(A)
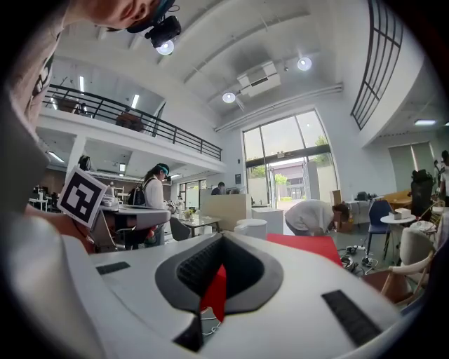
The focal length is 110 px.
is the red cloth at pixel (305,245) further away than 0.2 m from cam yes
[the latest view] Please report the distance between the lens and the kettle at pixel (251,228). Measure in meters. 0.36 m or so.
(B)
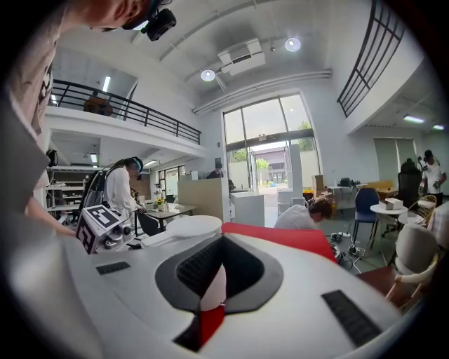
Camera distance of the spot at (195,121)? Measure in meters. Looks like 3.98 m.
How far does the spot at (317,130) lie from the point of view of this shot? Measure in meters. The camera is 2.44 m from the spot at (317,130).
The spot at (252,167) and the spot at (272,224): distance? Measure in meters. ~2.02 m
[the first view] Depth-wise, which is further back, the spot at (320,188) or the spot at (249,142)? That's the spot at (249,142).
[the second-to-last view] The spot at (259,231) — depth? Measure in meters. The depth is 0.37 m.
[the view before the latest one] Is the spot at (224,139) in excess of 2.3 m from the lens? yes
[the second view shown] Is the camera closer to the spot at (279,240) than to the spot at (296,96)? yes
